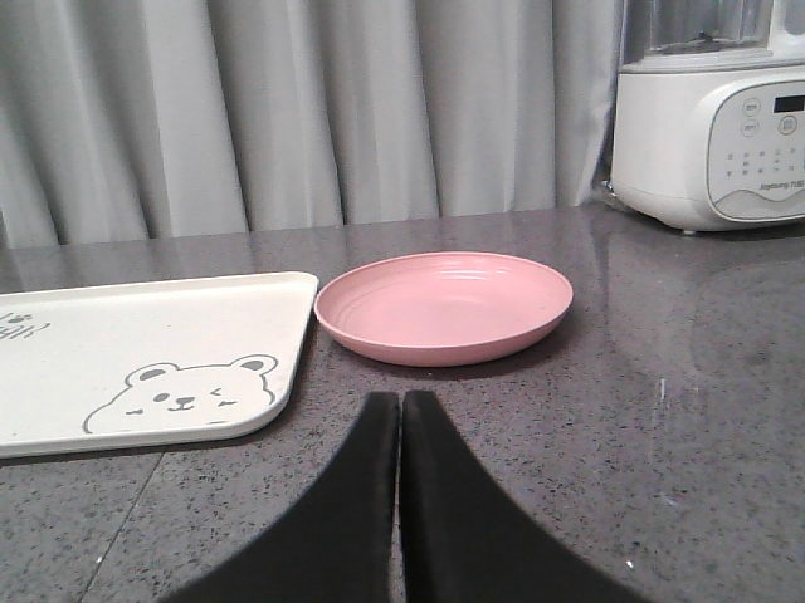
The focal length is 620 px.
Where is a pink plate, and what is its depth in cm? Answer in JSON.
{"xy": [448, 308], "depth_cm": 51.1}
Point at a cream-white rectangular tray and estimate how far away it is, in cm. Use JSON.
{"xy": [174, 361], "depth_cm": 45.9}
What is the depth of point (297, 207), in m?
0.837
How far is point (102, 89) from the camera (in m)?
0.770
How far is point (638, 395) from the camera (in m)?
0.380
